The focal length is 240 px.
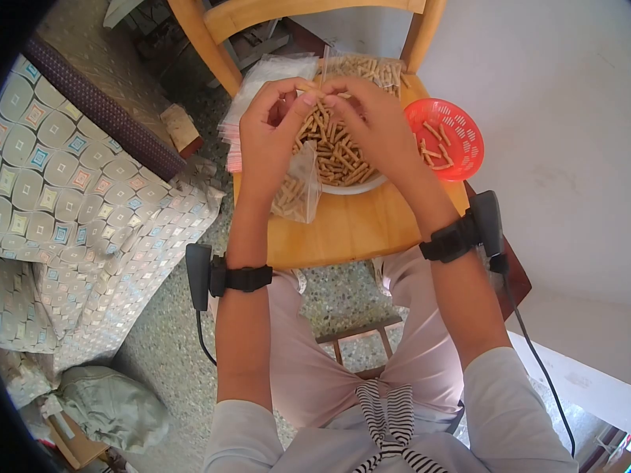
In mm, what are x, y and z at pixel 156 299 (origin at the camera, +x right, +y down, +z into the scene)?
(-745, 288, 921)

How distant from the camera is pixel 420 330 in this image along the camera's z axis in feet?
1.037

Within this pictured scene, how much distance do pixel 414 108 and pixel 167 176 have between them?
1.694ft

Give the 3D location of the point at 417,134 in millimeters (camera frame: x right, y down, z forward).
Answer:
(186, -190, 393)

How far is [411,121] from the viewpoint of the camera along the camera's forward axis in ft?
1.253

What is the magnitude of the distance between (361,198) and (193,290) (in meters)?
0.295

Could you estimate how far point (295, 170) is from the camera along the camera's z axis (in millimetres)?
352

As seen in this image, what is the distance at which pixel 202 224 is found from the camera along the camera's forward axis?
758mm

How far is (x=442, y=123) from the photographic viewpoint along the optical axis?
0.385 m

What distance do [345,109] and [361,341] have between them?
2.541 ft

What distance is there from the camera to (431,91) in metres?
0.591

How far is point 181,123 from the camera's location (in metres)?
0.438

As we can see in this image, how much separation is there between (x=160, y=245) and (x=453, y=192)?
78.5 cm

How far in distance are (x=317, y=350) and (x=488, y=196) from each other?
1.122 ft

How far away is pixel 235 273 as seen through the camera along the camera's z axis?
24.6 cm

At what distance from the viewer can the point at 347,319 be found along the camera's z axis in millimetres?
810

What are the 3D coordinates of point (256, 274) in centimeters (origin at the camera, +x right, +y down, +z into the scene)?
(-6.5, 4.2, 26.2)

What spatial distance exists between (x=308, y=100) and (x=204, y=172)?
0.654 meters
